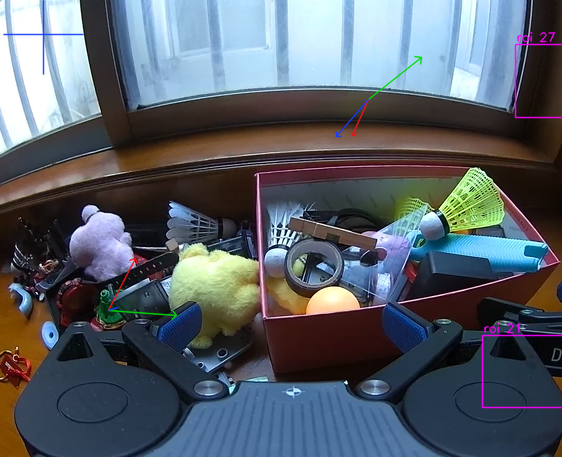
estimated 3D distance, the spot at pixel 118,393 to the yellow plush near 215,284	0.168 metres
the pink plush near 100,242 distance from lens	0.265 metres
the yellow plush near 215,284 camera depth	0.218 metres
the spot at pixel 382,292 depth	0.219 metres
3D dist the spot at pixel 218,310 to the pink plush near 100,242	0.164 metres
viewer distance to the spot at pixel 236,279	0.218 metres
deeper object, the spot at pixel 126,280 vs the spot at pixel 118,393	The spot at pixel 126,280
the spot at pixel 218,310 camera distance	0.215 metres
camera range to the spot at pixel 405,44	0.424 metres
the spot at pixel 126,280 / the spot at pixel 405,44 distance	0.586 metres
